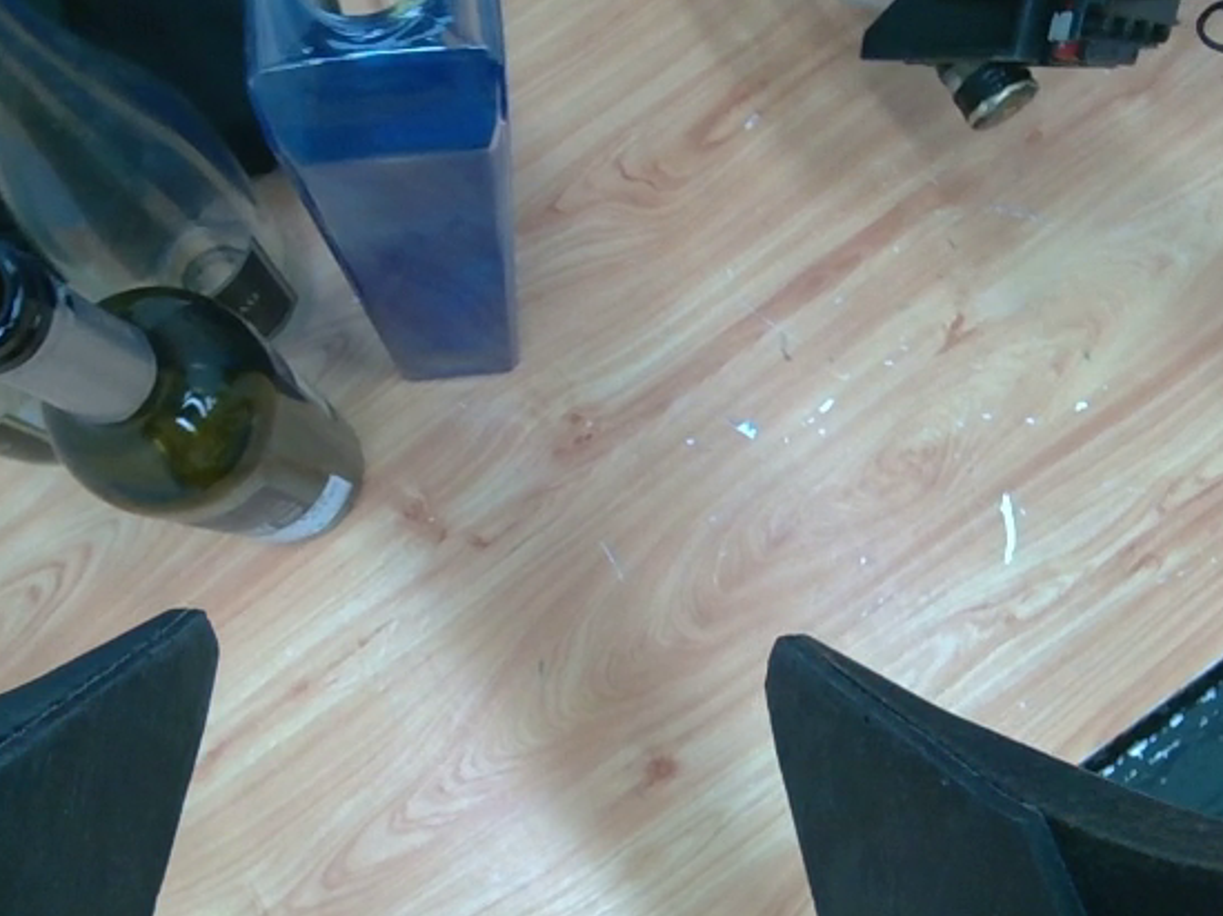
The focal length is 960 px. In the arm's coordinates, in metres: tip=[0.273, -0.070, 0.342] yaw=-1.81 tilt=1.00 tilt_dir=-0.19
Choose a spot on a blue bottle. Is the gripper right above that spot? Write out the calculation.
Blue bottle: at (379, 54)
Spot straight below the gripper: (534, 641)
Error right in the picture ≈ -0.031 m
Error up in the picture ≈ 0.129 m
Picture right, in the arm's axes = (cos(yaw), sin(yaw)) = (cos(-1.81), sin(-1.81)) = (-0.237, -0.972)
Picture up, in the arm's axes = (-sin(yaw), cos(yaw)) = (0.972, -0.237)
Move = error right × picture right + error up × picture up = -0.031 × (-0.237, -0.972) + 0.129 × (0.972, -0.237) = (0.133, 0.000) m
Goal = tip + move = (0.273, -0.070) + (0.133, 0.000) = (0.406, -0.070) m
Distance to move = √(0.133² + 0.000²) = 0.133 m
Lined up (within 0.02 m)? 0.133 ≥ 0.02, so no
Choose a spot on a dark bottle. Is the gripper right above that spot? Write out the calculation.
Dark bottle: at (201, 443)
Spot straight below the gripper: (534, 641)
Error right in the picture ≈ -0.097 m
Error up in the picture ≈ 0.058 m
Picture right, in the arm's axes = (cos(yaw), sin(yaw)) = (cos(-1.81), sin(-1.81)) = (-0.237, -0.972)
Picture up, in the arm's axes = (-sin(yaw), cos(yaw)) = (0.972, -0.237)
Move = error right × picture right + error up × picture up = -0.097 × (-0.237, -0.972) + 0.058 × (0.972, -0.237) = (0.079, 0.081) m
Goal = tip + move = (0.273, -0.070) + (0.079, 0.081) = (0.352, 0.011) m
Distance to move = √(0.079² + 0.081²) = 0.113 m
Lined up (within 0.02 m)? 0.113 ≥ 0.02, so no
